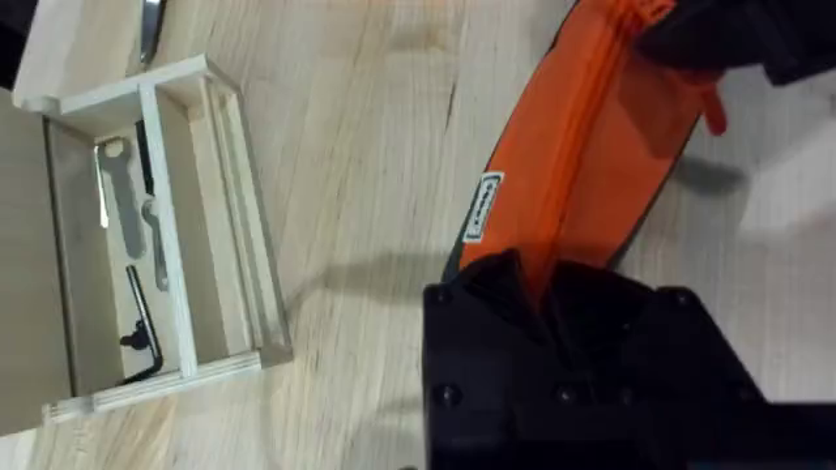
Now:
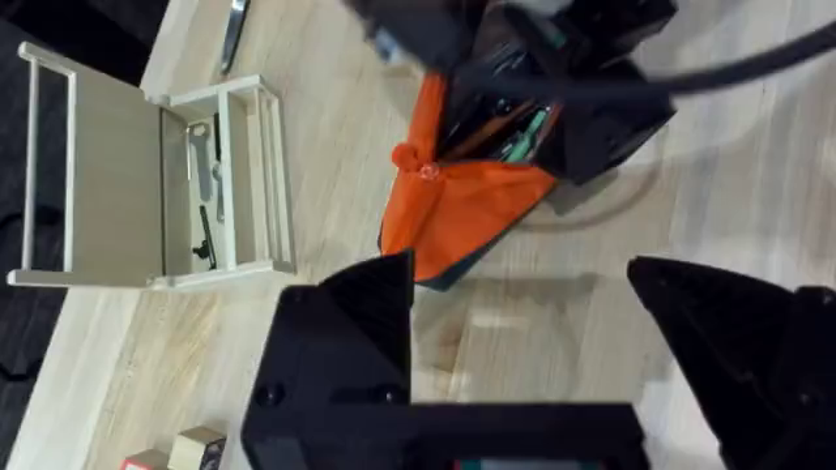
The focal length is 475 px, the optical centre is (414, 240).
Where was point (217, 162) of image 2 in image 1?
[148, 197]
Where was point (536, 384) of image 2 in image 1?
out of view
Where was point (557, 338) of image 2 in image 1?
hidden
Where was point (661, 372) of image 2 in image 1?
out of view
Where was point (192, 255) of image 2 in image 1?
[121, 348]
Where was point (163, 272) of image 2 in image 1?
[73, 390]
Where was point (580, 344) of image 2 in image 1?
hidden
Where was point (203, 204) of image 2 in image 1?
[131, 263]
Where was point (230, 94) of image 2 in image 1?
[160, 89]
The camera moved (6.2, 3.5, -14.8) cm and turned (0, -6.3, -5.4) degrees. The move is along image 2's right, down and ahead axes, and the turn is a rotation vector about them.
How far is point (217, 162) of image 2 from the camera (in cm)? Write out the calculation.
Same point in image 1: (148, 197)
Lens distortion: small
Corrected for the turn = (148, 197) rotated by (0, 6.3, 5.4) degrees = (218, 178)
Disparity in y = 178 - 162 = 16 px
Pixels from centre = 178 - 240 = -62 px
Depth = (focal length * move down - pixels from centre * move ahead) / disparity = (475 * 3.5 - (-62) * (-14.8)) / 16 = (1662.5 - 917.6) / 16 = 744.9 / 16 = 46.6 cm
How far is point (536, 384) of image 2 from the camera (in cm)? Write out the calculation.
Same point in image 1: out of view, so can't triangulate
Depth ≈ 37.5 cm
